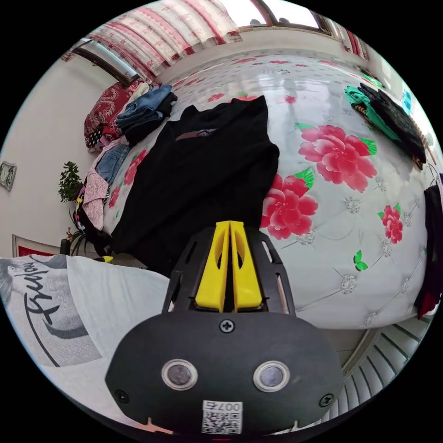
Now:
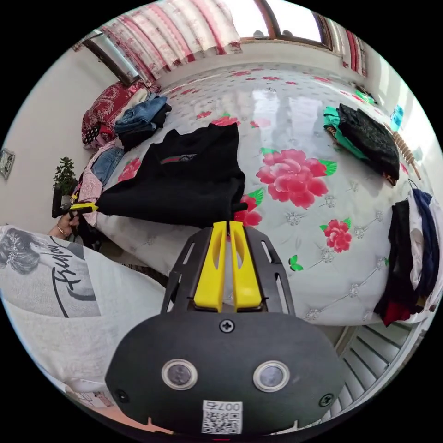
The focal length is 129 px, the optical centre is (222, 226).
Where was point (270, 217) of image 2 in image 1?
[326, 203]
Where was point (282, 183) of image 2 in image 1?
[331, 162]
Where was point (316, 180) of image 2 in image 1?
[363, 159]
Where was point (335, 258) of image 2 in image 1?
[393, 250]
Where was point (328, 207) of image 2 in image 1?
[381, 191]
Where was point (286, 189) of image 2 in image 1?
[338, 169]
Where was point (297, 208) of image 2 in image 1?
[353, 192]
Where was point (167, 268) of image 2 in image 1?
hidden
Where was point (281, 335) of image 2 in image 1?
on the gripper
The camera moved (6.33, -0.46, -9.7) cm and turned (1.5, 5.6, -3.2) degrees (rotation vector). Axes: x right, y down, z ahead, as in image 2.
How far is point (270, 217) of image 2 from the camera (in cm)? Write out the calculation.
In image 1: (326, 203)
Lens distortion: too large to triangulate
Depth by eye ≈ 31.9 cm
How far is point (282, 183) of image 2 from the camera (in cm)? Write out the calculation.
In image 1: (331, 162)
Lens distortion: too large to triangulate
Depth by eye ≈ 33.3 cm
